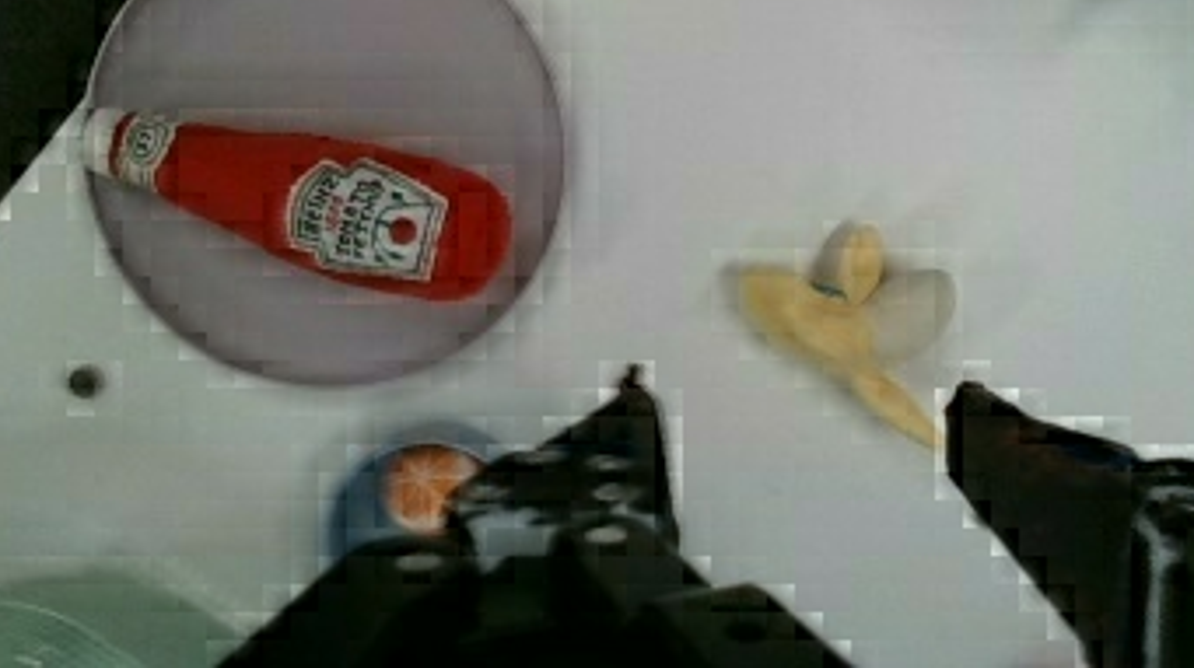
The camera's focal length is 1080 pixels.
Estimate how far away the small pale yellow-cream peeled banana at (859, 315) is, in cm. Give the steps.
Physical size ~ 6.8 cm
Edge pixels: (821, 371), (893, 267)
Size in the image = sqrt((893 - 821)**2 + (371 - 267)**2) = 126 px
Distance = focal length * physical size / size in the image = 1080 * 6.8 / 126 = 58.3 cm
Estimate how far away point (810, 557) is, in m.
0.576
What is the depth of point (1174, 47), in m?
0.593
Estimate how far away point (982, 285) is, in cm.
58.4
